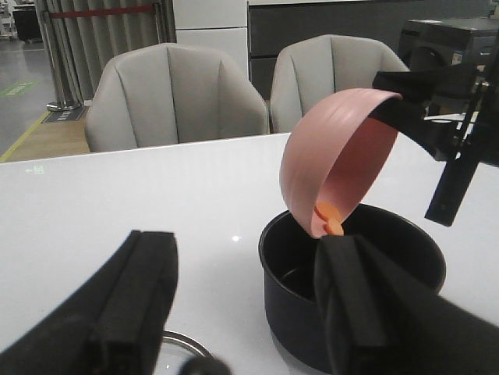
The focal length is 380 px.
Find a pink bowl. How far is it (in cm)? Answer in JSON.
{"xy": [337, 150], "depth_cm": 26.4}
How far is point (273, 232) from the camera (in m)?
0.406
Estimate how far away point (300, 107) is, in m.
1.128
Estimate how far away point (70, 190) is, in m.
0.668
